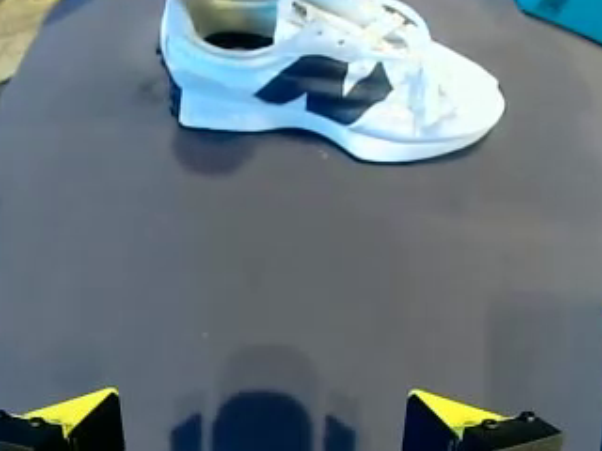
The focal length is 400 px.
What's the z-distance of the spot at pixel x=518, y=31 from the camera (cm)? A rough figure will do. 42 cm.
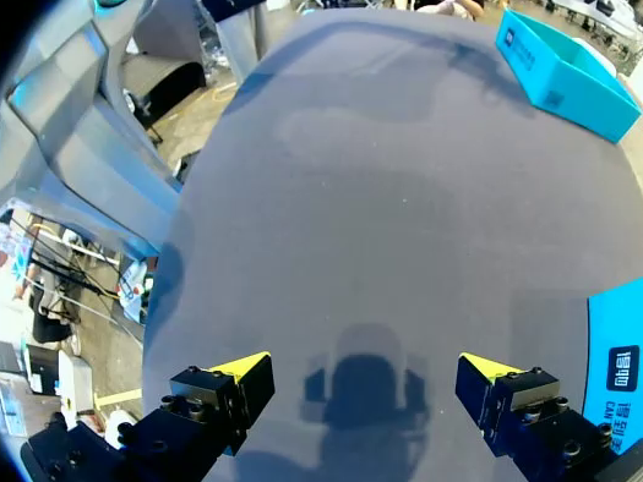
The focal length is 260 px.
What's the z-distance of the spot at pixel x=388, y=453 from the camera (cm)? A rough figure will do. 20 cm.
